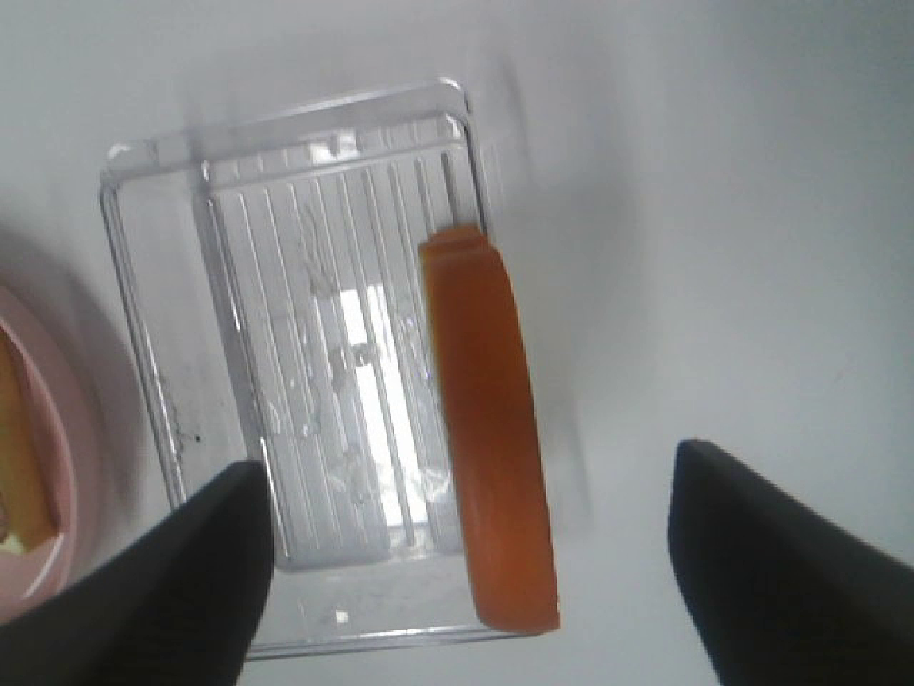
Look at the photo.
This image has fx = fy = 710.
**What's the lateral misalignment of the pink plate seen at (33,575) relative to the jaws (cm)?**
19.3 cm to the left

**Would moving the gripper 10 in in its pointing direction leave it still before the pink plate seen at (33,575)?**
no

